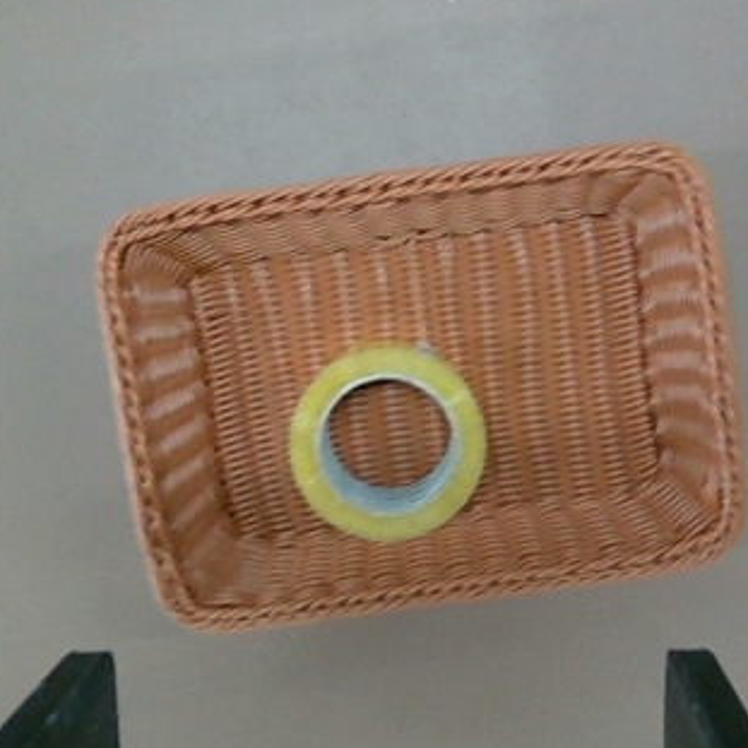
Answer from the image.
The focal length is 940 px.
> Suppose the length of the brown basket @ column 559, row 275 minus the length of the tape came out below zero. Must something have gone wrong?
Yes
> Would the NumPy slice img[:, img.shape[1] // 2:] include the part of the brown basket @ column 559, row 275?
Yes
